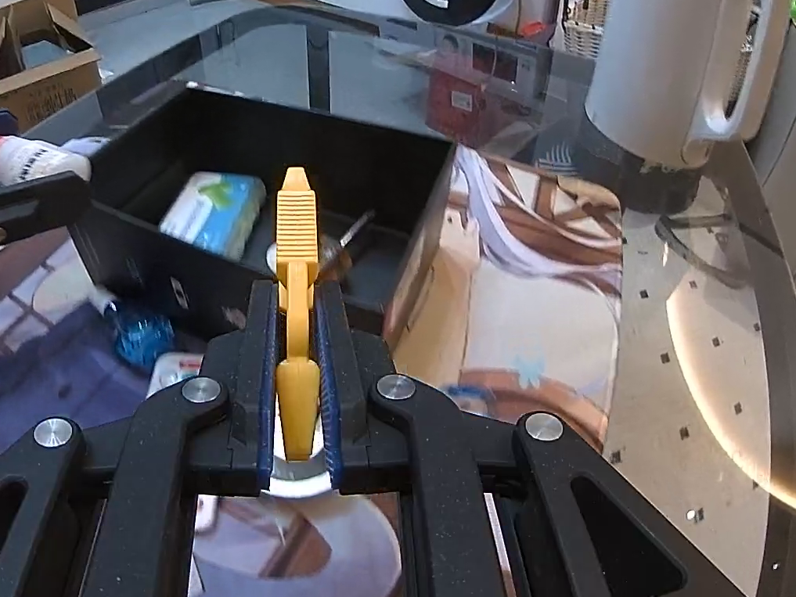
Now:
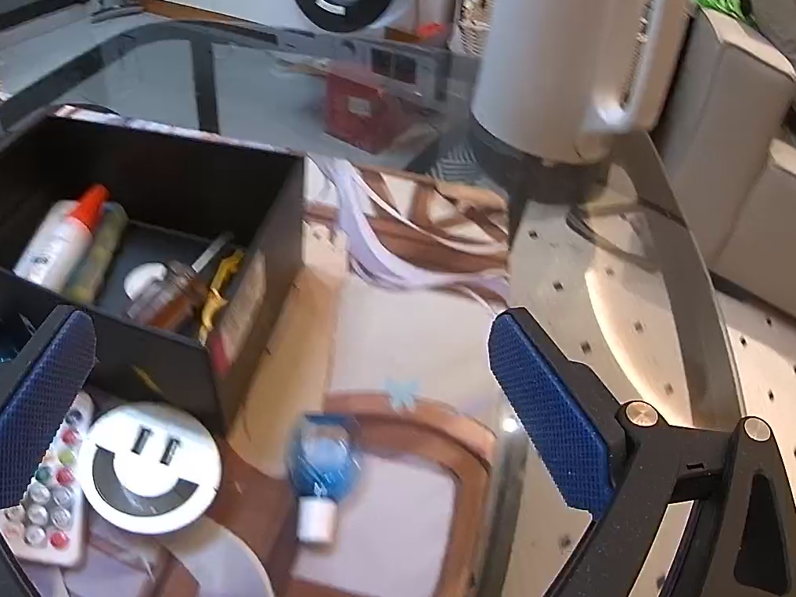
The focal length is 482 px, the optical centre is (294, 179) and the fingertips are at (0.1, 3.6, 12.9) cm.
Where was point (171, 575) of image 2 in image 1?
[304, 541]
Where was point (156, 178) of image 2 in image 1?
[298, 154]
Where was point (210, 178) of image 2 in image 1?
[355, 157]
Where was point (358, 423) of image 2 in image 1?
[494, 396]
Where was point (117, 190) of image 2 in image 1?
[256, 164]
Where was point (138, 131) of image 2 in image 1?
[280, 107]
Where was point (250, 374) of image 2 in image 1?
[394, 347]
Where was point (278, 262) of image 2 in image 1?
[429, 241]
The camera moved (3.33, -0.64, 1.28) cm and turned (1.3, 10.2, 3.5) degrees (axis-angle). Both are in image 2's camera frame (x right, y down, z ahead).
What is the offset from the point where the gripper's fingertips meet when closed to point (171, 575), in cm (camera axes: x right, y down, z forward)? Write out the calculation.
Match in image 1: (304, 541)
Lens distortion: too large to triangulate
Estimated depth ≈ 13.4 cm
Right of the camera ≈ -4.7 cm
Down from the camera ≈ 15.3 cm
Offset = (right, down, depth) − fingertips = (-4.7, 15.3, 13.4) − (0.1, 3.6, 12.9) = (-4.8, 11.7, 0.5) cm
Between the fingers? no
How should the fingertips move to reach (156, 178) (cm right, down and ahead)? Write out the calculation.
Match in image 1: (298, 154)
Lens distortion: too large to triangulate
Estimated depth ≈ 27.2 cm
Right of the camera ≈ -8.0 cm
Down from the camera ≈ -0.1 cm
Offset = (right, down, depth) − fingertips = (-8.0, -0.1, 27.2) − (0.1, 3.6, 12.9) = (-8.1, -3.7, 14.3) cm
Between the fingers? no
